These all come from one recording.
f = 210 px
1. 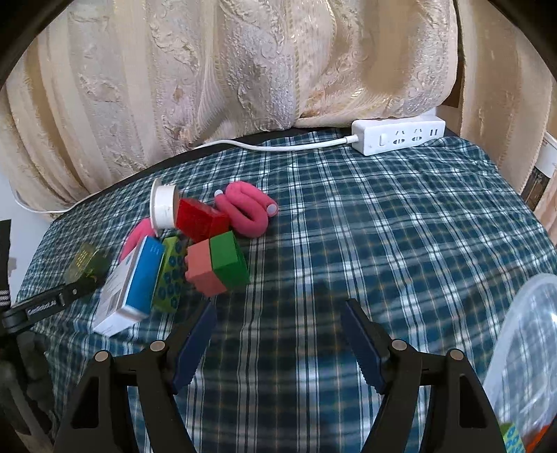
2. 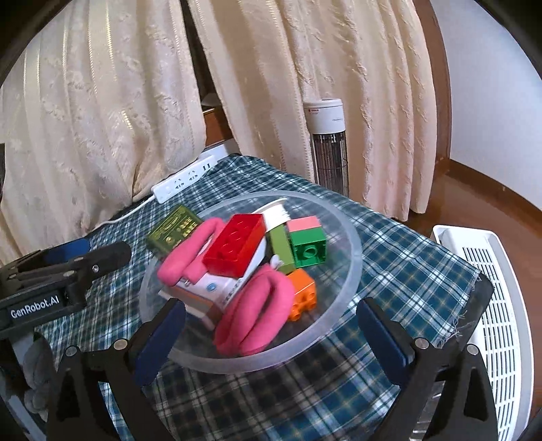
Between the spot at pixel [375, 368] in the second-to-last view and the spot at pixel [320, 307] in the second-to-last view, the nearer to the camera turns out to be the spot at pixel [375, 368] in the second-to-last view.
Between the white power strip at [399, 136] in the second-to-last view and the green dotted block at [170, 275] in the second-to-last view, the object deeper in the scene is the white power strip.
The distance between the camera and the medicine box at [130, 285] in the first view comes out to 0.113 m.
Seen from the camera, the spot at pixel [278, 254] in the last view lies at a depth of 0.179 m.
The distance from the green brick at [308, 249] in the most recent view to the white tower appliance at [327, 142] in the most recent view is 0.478 m.
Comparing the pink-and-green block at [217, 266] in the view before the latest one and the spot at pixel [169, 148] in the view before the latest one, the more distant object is the spot at pixel [169, 148] in the view before the latest one.
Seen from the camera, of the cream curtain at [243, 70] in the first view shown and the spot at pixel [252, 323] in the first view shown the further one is the cream curtain at [243, 70] in the first view shown.
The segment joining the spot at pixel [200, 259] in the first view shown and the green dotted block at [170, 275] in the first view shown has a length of 0.036 m.
